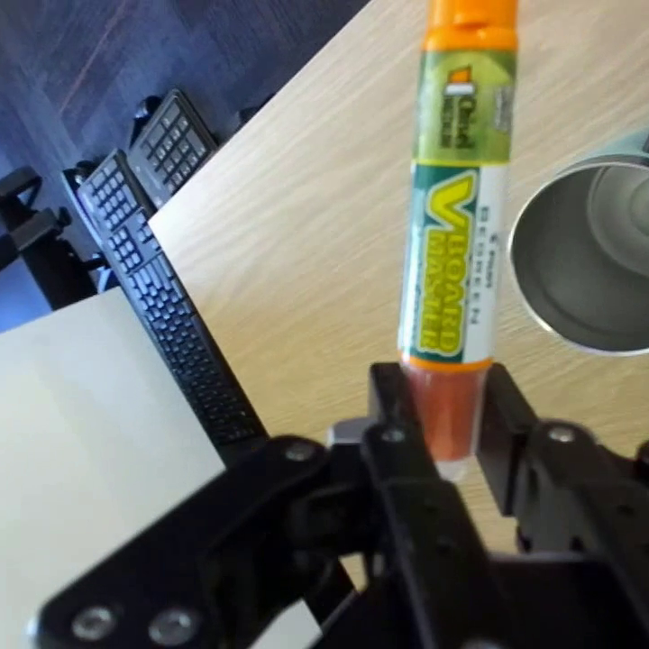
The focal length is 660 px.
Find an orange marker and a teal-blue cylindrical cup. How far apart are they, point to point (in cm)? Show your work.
Orange marker: pixel (461, 151), depth ≈ 13.8 cm
Teal-blue cylindrical cup: pixel (637, 226), depth ≈ 37.7 cm
Difference across the image ≈ 15.2 cm
Depth difference = 37.7 − 13.8 = 23.9 cm
Distance = √(difference across the image² + depth difference²) = √(15.2² + 23.9²) = 28.3 cm
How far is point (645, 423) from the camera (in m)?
0.422
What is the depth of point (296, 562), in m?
0.121
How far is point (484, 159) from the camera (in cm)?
13.8
